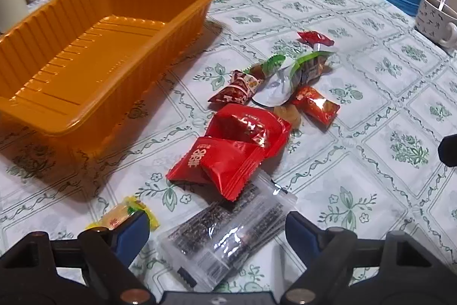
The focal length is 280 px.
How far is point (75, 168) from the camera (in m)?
0.208
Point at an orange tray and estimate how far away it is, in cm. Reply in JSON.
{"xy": [69, 72], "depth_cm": 28.3}
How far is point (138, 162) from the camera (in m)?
0.213
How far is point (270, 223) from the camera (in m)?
0.166
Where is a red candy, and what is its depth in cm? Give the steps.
Pixel: (239, 123)
Opposite edges: (215, 115), (286, 141)
Apparent size = sqrt((286 - 215)**2 + (141 - 115)**2) = 76 px
Physical size ~ 5.5 cm
Distance from the camera = focal length * physical size / apparent size = 280 * 5.5 / 76 = 20.3 cm
